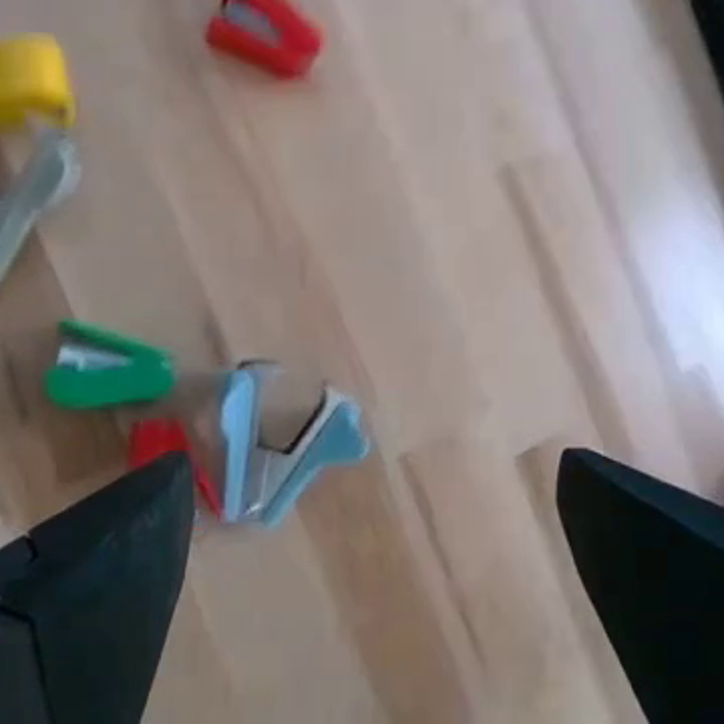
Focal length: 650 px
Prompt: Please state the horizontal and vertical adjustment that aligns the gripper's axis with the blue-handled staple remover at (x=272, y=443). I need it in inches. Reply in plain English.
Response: The alignment correction needed for the blue-handled staple remover at (x=272, y=443) in the end effector's frame is 1.2 in to the left and 2.1 in down.

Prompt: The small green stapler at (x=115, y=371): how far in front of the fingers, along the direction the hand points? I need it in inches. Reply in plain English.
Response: The forward distance from the fingertips along the gripper's pointing direction to the small green stapler at (x=115, y=371) is 3.7 in.

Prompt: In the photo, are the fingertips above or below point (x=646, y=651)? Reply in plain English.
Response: The fingertips appear above point (x=646, y=651) in the photo.

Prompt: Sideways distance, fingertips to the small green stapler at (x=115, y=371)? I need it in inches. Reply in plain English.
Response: To line the gripper up with the small green stapler at (x=115, y=371), it needs to move 3.0 in to the left.

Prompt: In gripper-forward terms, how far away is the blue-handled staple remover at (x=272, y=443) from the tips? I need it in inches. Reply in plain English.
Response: The forward distance from the fingertips along the gripper's pointing direction to the blue-handled staple remover at (x=272, y=443) is 4.4 in.

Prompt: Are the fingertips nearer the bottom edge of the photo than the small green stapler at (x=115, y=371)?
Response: Yes.

